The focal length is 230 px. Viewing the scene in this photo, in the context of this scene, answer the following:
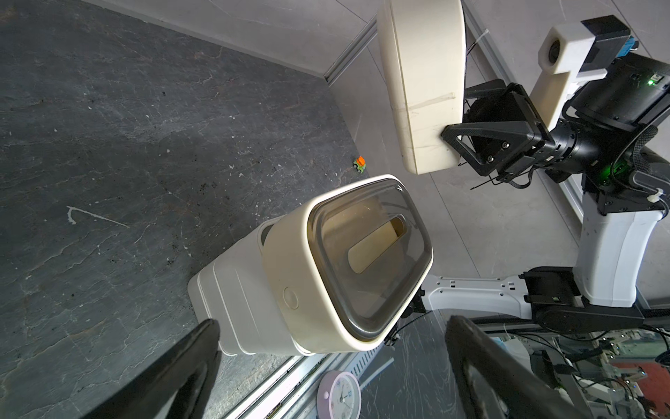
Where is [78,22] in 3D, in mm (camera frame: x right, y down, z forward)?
(-438, -284, 400)

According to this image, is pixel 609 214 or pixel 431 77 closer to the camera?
pixel 431 77

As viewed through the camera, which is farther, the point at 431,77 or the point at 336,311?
the point at 431,77

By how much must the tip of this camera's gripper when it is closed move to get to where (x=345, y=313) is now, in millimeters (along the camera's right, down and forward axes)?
(8, 23, 68)

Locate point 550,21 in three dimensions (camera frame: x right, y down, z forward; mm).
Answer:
(526, -405, 568)

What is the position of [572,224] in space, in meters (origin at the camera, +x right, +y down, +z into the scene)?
(0.623, 0.061, 0.613)

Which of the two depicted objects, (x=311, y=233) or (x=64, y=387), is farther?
(x=64, y=387)

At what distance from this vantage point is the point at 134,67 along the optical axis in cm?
43.6

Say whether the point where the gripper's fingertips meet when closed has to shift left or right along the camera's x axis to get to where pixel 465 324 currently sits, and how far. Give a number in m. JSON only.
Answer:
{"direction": "right", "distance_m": 0.048}

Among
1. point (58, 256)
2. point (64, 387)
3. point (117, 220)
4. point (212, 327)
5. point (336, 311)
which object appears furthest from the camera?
point (117, 220)

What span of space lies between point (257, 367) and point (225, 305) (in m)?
0.18

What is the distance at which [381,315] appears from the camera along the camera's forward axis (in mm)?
183

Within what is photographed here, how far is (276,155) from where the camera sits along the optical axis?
59.4cm

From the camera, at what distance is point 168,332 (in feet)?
1.09

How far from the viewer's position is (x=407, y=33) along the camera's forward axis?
0.671 ft

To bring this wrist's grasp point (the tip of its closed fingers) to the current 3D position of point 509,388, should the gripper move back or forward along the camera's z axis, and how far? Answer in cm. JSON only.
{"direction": "back", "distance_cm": 3.1}

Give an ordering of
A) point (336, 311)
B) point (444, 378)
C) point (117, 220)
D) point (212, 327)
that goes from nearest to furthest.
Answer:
point (212, 327) < point (336, 311) < point (117, 220) < point (444, 378)

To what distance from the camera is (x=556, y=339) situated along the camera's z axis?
0.65 meters

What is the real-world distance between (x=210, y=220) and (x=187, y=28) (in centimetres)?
47.3

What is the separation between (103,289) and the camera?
0.30m

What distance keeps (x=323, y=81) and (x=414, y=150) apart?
74.3cm

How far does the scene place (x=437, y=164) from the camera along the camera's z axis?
0.968ft

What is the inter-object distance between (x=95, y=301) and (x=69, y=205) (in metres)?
0.12

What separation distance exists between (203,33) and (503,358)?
2.587 feet

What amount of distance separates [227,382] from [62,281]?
24.6 centimetres

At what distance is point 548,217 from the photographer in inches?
25.02

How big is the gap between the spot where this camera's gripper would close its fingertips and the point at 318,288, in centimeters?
6.6
